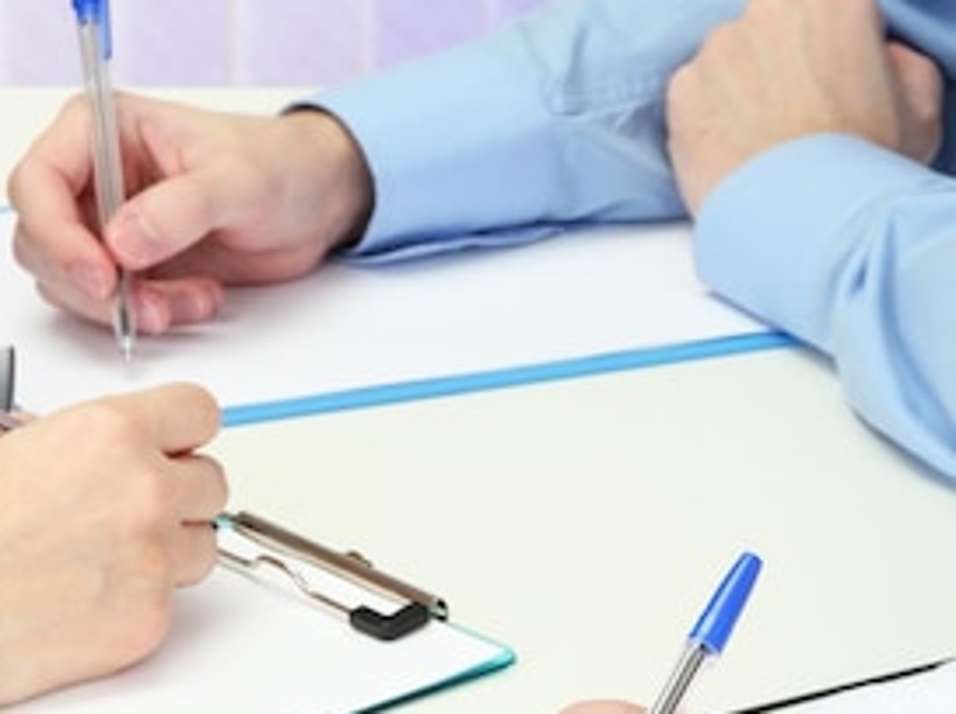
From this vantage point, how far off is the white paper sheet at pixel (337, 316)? 1.56 metres.
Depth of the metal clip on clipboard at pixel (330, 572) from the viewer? 1.29 metres.
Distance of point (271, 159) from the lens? 1.59 metres.
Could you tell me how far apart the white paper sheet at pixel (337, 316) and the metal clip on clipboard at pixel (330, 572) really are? 0.28 metres.
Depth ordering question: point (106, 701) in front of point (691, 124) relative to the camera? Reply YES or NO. YES.
